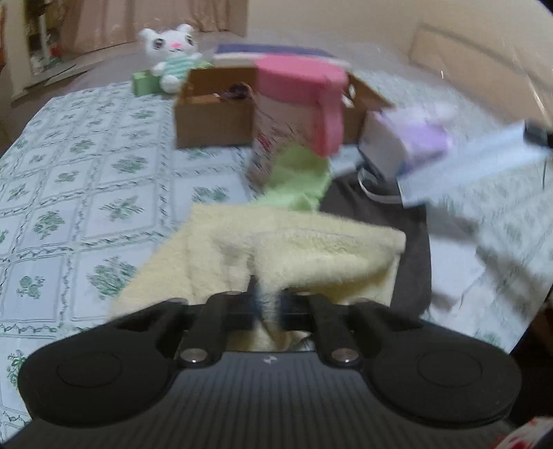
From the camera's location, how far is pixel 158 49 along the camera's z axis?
0.418m

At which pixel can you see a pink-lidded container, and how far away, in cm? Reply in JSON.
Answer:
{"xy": [301, 104], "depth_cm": 21.0}

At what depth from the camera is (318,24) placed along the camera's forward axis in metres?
1.175

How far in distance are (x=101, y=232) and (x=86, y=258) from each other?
33 mm

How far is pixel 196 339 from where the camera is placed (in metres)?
0.065

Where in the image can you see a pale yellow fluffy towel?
[277,249]

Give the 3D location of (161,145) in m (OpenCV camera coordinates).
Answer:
(-0.154, -0.104, 0.330)

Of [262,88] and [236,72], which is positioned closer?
[262,88]

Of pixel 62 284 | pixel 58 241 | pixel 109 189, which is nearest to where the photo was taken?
pixel 62 284

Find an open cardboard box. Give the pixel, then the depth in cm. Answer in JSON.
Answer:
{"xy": [214, 117], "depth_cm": 30.1}

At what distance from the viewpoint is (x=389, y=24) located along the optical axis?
48.33 inches

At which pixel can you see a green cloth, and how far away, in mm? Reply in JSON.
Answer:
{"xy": [297, 180], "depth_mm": 250}

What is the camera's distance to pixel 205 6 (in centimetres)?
140.9

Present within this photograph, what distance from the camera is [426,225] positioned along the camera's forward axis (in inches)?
8.69

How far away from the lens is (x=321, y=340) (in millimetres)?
65

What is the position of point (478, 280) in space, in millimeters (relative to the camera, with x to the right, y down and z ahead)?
(231, 69, 210)

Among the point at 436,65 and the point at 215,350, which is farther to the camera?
the point at 436,65

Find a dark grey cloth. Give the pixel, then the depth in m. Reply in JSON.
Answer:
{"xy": [411, 242], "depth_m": 0.204}

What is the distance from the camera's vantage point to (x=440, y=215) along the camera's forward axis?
0.779ft

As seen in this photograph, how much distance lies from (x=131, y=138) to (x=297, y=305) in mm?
369

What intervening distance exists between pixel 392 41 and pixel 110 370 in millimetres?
2023

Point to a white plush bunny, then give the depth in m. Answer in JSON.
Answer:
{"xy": [171, 52], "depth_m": 0.430}

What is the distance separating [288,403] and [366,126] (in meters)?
0.360
